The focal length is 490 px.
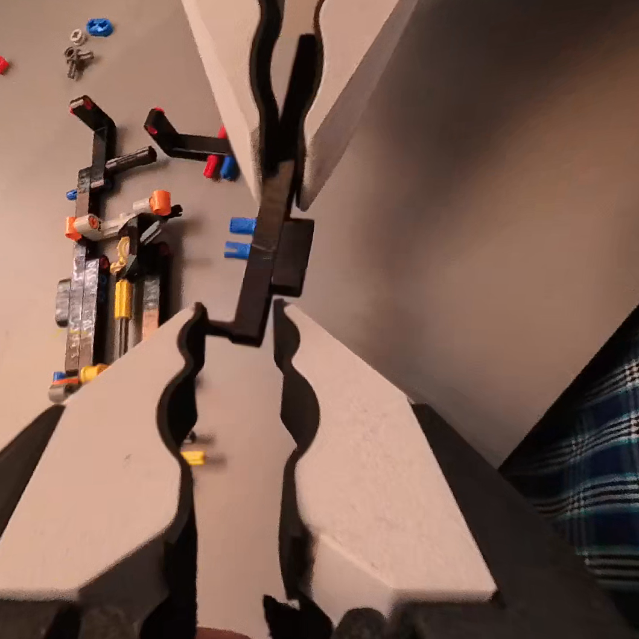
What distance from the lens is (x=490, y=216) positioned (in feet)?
0.617

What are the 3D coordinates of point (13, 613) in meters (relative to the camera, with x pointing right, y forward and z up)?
(-0.038, 0.052, -0.037)

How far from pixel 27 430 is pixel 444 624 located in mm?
73

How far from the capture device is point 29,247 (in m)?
0.229

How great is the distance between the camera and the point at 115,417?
0.276ft

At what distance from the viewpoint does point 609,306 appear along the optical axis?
0.172m

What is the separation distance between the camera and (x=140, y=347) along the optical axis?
10.5 centimetres

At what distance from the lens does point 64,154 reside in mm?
241

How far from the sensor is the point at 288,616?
0.159m

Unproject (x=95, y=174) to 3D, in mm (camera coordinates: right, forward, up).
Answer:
(-108, 222, 68)

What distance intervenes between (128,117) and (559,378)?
0.219 m

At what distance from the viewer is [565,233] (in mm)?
181

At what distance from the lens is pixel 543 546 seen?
72mm

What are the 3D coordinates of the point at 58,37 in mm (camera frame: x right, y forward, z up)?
(-149, 266, 158)
